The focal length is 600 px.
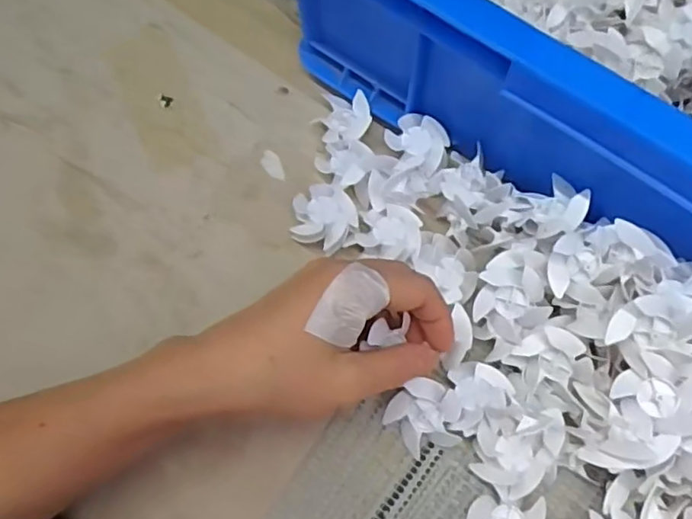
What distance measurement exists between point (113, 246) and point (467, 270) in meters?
0.210

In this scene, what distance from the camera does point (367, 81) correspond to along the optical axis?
385 millimetres

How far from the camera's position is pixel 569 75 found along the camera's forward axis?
0.270 metres

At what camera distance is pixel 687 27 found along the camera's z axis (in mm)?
360

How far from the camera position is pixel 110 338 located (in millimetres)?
338

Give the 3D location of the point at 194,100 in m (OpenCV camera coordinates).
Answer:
(-0.102, -0.107, 0.407)

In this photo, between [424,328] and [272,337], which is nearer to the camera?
[272,337]

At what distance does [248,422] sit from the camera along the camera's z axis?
12.64 inches

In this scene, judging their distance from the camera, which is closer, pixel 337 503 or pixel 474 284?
pixel 337 503

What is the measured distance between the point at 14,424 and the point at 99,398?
4.0 centimetres

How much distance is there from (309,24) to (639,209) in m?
0.226

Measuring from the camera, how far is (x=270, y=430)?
32.2 centimetres

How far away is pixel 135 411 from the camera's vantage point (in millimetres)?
254

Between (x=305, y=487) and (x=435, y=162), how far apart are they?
0.663 ft

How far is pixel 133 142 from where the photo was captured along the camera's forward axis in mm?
388

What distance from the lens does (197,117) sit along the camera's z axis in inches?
15.88

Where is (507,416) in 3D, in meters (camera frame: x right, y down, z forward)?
(0.080, 0.078, 0.297)

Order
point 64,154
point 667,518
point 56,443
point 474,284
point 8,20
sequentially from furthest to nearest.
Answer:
point 8,20 > point 64,154 > point 474,284 > point 667,518 > point 56,443

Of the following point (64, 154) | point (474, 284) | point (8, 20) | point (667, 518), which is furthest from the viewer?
point (8, 20)

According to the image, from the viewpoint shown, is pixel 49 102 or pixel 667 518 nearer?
pixel 667 518

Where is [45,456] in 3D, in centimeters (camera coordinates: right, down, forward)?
(-12.7, 8.3, 25.5)

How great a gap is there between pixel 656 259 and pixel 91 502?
11.94 inches

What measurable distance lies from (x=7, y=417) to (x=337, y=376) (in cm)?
14.8
